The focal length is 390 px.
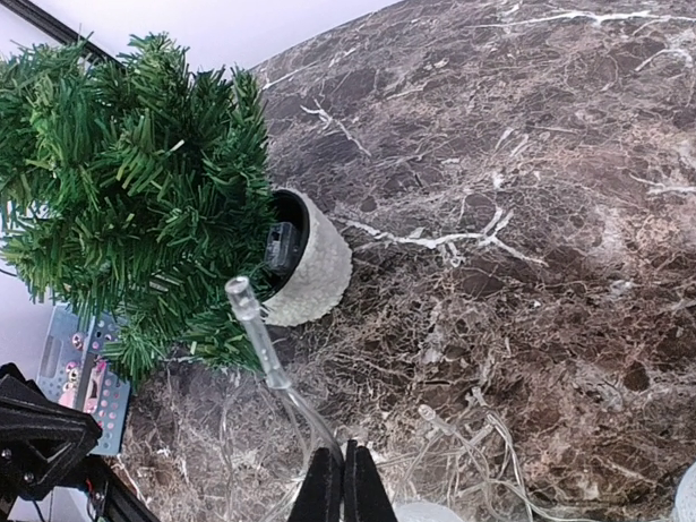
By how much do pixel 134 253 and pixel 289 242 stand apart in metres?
0.117

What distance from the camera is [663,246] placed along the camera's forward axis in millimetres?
184

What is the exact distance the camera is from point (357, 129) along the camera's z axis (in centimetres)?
38.7

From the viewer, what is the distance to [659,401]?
0.514 feet

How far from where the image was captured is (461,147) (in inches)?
11.93

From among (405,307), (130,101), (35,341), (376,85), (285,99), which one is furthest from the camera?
(35,341)

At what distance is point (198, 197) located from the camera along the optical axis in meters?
0.175

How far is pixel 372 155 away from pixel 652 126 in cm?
24.6

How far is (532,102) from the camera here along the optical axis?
277mm

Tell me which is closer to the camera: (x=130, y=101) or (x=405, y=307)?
(x=130, y=101)

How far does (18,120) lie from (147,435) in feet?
1.316

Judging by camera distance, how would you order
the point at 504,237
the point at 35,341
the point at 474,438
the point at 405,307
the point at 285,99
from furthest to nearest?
1. the point at 35,341
2. the point at 285,99
3. the point at 405,307
4. the point at 504,237
5. the point at 474,438

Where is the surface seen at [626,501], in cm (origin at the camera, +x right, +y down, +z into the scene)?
(15.3, 12.9, 14.5)

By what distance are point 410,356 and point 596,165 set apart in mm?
189

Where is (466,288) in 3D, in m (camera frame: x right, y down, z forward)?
(0.081, 0.018, 0.256)

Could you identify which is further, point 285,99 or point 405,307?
point 285,99

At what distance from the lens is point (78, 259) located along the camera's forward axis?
14.5 centimetres

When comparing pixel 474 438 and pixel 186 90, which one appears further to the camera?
pixel 474 438

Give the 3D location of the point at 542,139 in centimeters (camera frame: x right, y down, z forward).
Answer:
(14.8, -9.2, 26.1)

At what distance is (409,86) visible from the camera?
368 millimetres

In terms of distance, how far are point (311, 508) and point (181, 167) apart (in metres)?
0.155

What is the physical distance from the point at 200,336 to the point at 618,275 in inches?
9.53

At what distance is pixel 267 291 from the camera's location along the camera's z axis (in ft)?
0.858
